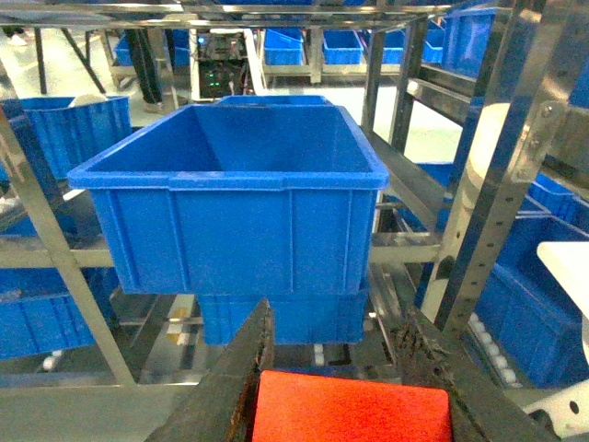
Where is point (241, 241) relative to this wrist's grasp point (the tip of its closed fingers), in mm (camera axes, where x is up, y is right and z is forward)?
(7, -83, 334)

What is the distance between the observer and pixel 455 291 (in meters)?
0.673

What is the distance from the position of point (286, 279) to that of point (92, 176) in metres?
0.252

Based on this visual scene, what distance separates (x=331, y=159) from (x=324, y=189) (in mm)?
457

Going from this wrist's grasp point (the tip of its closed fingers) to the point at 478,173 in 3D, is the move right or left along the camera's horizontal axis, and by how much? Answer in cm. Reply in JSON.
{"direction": "right", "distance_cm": 25.9}

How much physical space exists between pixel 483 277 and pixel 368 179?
39.3cm

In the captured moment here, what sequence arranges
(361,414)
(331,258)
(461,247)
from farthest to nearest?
1. (461,247)
2. (331,258)
3. (361,414)

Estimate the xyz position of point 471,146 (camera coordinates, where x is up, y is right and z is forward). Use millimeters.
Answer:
(126, 260, 573)

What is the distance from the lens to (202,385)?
0.066 meters

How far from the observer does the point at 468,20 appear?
942mm

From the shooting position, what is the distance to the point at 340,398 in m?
0.065

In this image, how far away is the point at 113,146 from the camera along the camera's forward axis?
0.534m

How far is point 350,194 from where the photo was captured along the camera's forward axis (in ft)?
1.346

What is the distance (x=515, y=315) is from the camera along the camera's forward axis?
85.6 centimetres

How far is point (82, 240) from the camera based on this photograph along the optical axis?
2.079ft

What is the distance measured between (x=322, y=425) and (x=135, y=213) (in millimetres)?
406

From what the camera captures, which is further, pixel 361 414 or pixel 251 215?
pixel 251 215

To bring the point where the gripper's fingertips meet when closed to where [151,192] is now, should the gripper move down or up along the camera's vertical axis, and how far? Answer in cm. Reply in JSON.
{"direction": "up", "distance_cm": 6.1}

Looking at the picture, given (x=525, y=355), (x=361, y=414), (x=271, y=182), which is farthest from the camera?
(x=525, y=355)

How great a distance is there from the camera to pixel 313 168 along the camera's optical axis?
2.882 feet

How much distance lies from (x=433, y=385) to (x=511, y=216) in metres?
0.583

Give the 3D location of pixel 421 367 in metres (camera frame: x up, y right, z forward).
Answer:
(-0.030, 0.025, 0.080)

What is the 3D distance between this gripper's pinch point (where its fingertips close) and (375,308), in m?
0.923

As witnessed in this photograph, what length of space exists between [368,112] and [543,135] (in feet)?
2.122

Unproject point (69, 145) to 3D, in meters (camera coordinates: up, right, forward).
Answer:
(0.212, -0.602, 0.934)

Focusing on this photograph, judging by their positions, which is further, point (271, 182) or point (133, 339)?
point (133, 339)

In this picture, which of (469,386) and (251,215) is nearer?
(469,386)
